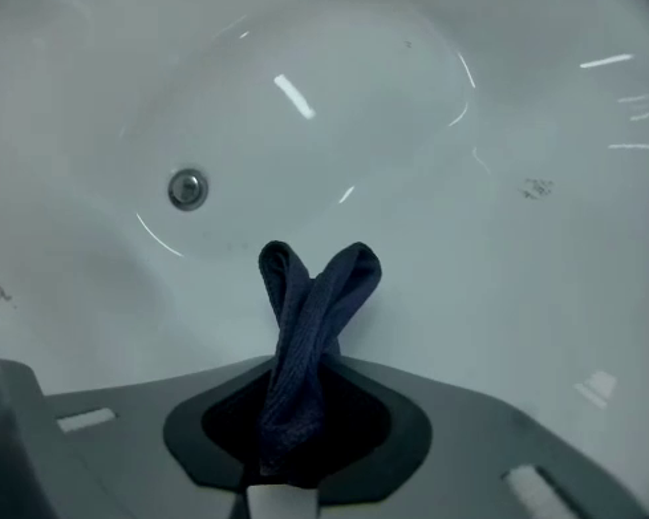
nearer the camera, the cloth at (313,313) or the point at (370,110) ... the cloth at (313,313)
which farther the point at (170,178) or the point at (292,288) ... the point at (170,178)
the drain at (189,191) depth (from camera) ... 26 centimeters
